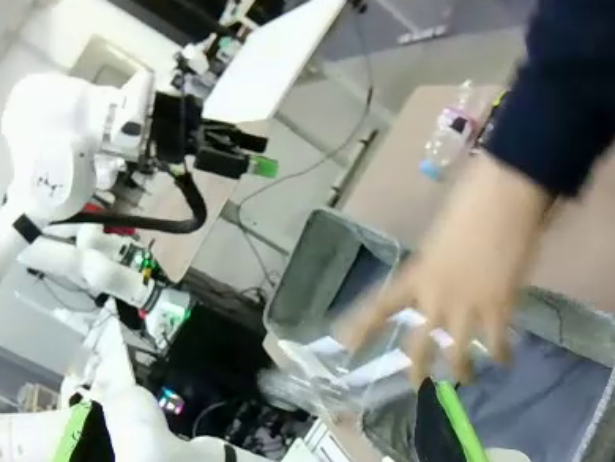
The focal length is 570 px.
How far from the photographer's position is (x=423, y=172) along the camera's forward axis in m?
0.908

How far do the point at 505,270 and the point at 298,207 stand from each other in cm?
210.3

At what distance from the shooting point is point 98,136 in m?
0.653

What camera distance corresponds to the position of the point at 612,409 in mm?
399

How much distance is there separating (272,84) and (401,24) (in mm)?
1904

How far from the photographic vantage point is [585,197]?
64.2 centimetres

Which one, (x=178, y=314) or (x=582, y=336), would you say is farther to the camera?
(x=178, y=314)

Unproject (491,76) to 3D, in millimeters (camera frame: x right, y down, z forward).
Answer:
(849, -710, 2508)

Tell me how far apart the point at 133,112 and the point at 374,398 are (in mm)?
425

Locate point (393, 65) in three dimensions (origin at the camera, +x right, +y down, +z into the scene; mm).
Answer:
(537, -1010, 3423)

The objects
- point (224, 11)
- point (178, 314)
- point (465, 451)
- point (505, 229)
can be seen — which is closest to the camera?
point (465, 451)

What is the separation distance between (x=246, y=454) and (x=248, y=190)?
143.9 cm

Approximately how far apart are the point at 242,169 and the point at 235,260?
6.556 ft

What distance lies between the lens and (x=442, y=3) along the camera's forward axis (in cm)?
332.0

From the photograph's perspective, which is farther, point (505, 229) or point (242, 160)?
point (242, 160)

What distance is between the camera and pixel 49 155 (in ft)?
2.081

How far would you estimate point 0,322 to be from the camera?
4.325 m

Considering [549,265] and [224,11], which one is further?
[224,11]

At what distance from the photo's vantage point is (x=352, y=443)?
0.753 metres

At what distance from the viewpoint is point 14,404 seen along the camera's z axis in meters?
4.132

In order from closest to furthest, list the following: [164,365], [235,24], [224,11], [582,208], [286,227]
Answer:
1. [582,208]
2. [164,365]
3. [286,227]
4. [235,24]
5. [224,11]

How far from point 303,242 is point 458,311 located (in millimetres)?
581

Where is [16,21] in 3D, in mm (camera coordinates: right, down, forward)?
(-2610, -1988, 4612)
